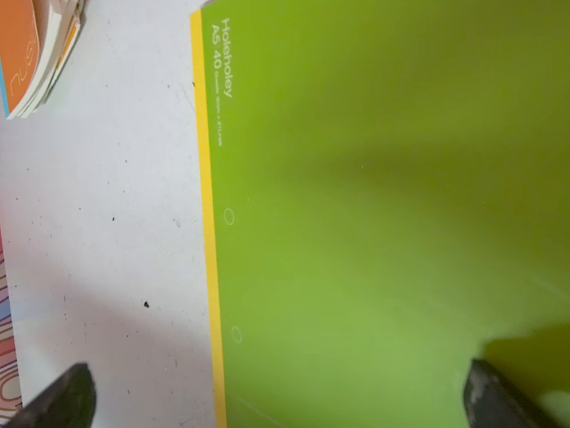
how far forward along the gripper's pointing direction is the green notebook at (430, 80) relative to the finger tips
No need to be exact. The green notebook at (430, 80) is 4 cm ahead.
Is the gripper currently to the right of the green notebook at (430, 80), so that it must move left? no
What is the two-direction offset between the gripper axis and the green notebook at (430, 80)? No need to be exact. The gripper should go 4 cm right and 6 cm up.
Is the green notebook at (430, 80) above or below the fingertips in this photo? In the photo, the green notebook at (430, 80) is above the fingertips.
